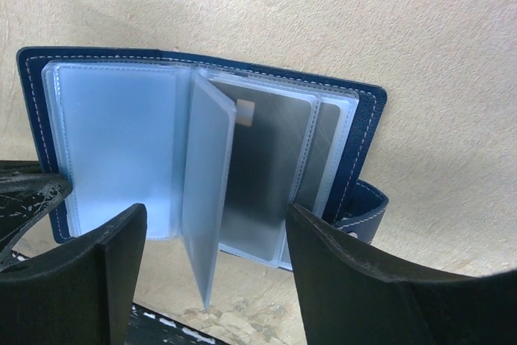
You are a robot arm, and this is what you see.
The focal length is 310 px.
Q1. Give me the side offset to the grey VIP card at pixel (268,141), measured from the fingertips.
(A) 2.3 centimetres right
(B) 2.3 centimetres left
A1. (A) 2.3 centimetres right

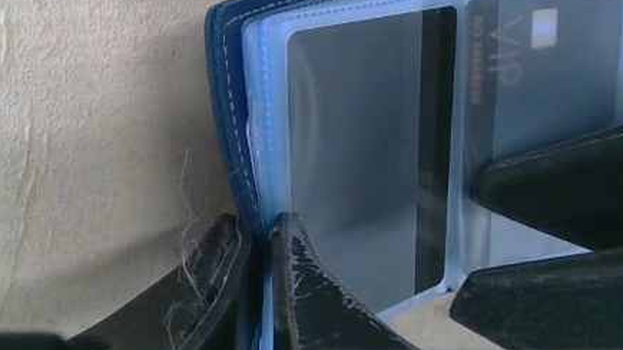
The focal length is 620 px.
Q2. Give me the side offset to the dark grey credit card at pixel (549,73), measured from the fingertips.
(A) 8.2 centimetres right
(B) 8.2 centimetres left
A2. (A) 8.2 centimetres right

